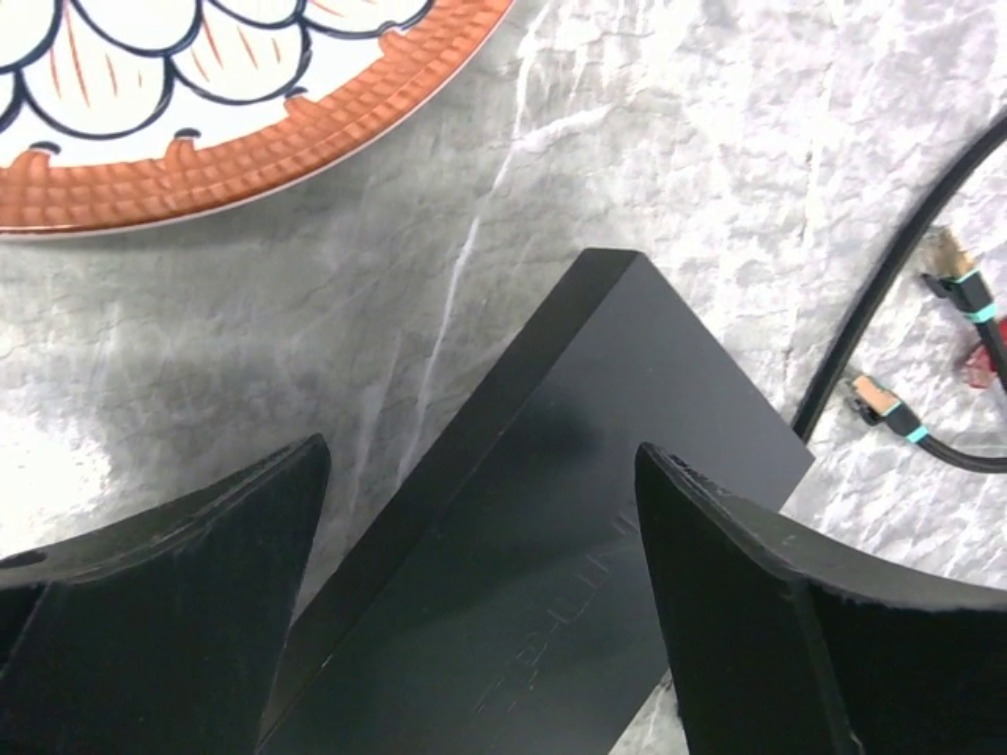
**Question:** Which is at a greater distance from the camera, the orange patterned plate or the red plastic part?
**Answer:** The red plastic part

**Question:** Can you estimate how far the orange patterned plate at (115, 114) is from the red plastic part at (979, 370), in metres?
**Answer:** 0.307 m

